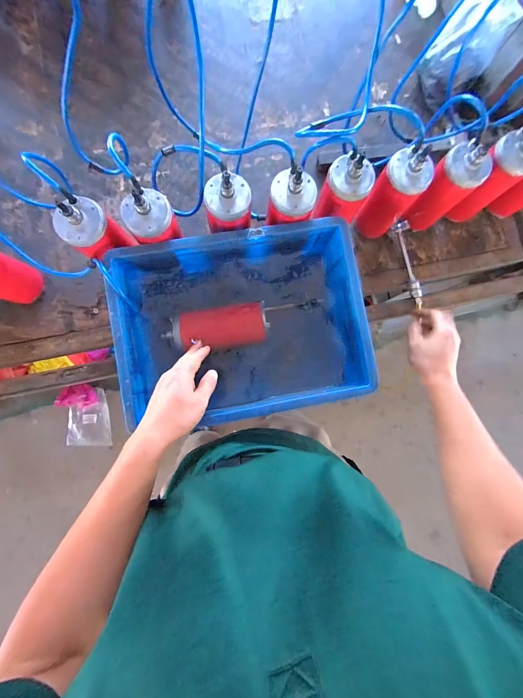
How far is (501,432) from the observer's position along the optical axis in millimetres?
1642

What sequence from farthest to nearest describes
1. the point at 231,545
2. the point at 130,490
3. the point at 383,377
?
the point at 383,377 > the point at 130,490 > the point at 231,545

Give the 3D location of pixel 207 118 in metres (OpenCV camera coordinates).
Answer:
(-0.119, -0.502, 0.651)

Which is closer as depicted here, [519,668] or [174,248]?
[519,668]

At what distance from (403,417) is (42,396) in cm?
153.1

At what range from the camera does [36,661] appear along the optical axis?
0.881ft

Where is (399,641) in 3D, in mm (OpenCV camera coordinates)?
(81, 171, 175)

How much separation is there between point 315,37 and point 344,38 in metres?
0.065

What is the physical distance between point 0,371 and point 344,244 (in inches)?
50.82

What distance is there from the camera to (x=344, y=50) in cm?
67.3

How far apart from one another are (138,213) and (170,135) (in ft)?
1.050

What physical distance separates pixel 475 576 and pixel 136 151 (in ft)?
2.969

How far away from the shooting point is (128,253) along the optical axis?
1.520 ft

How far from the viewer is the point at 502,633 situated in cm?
18.8

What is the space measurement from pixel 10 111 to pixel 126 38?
0.944 feet

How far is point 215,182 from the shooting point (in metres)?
0.461

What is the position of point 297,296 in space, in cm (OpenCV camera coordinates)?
(6.6, -9.6, 54.5)

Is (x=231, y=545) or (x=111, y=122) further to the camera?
(x=111, y=122)

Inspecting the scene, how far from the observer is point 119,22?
2.054 feet

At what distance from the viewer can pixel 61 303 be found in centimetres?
60.1

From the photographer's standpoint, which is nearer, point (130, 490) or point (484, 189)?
point (130, 490)

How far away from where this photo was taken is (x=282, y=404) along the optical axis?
474 millimetres

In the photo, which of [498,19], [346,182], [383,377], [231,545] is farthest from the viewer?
[383,377]
